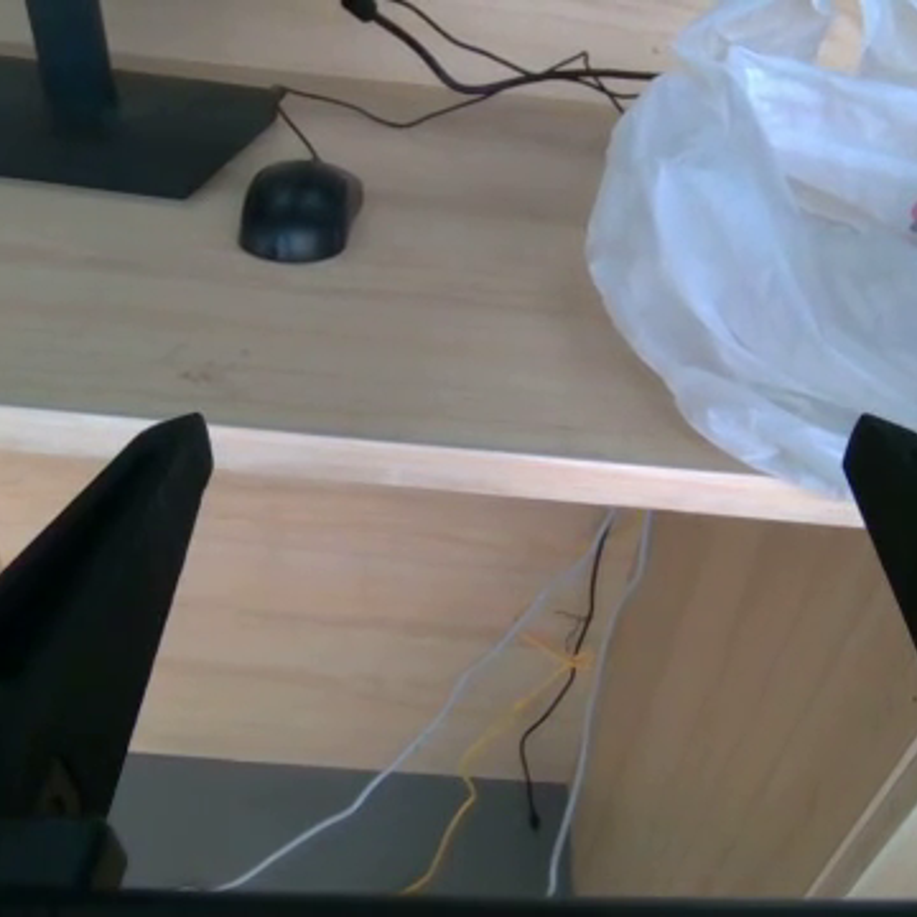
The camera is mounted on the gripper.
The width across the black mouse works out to 5.6 centimeters.
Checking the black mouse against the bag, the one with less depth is the bag.
